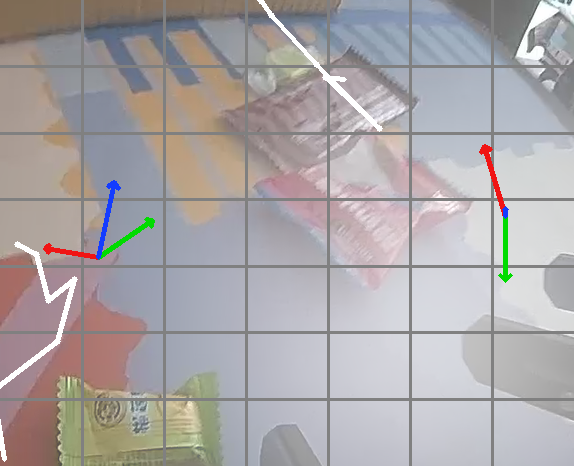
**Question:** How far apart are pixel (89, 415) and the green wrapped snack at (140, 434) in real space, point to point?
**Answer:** approx 0.015 meters

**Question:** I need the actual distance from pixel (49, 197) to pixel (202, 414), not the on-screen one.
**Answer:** 0.097 meters or so.

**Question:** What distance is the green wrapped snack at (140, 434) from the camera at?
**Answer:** Depth: 0.127 meters.

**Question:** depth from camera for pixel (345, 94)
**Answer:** 0.253 meters or so.

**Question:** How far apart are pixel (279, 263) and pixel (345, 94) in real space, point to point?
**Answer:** approx 0.102 meters

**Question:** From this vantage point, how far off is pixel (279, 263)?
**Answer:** About 0.192 meters from the camera.

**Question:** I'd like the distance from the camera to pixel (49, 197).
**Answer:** 0.180 meters or so.

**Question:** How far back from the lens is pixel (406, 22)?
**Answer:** I'd estimate 0.352 meters.

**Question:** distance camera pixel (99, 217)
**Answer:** About 0.181 meters.

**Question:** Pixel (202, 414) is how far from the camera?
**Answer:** Pixel (202, 414) sits about 0.138 meters away.

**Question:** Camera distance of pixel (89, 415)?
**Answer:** 0.128 meters or so.

